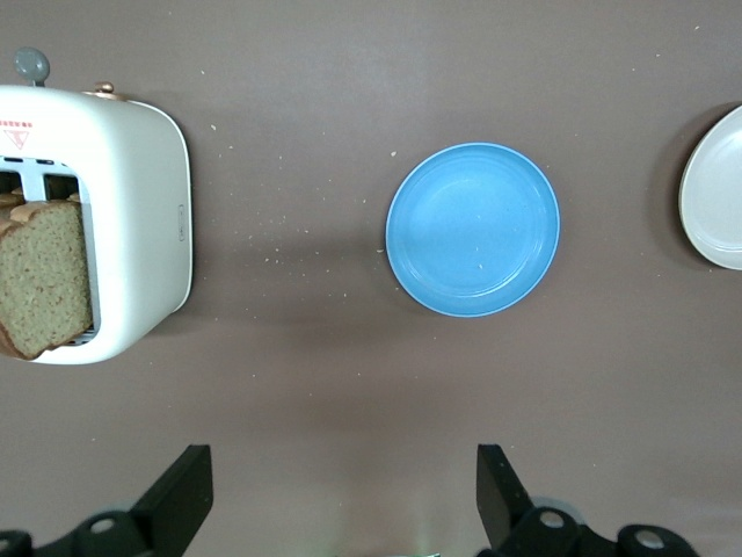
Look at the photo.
Input: The bread slice at (44,284) lands on which side, right or left, if the image is flipped top-to-bottom?
Output: left
Input: Would the right arm have the shorter reach to the toaster at (101,145), if arms stood at the photo's left and right edges?
Output: no
Input: Ranking the objects by how close they appear to the image's bottom edge, closest first, does the toaster at (101,145) rank above the bread slice at (44,284)?
Output: no
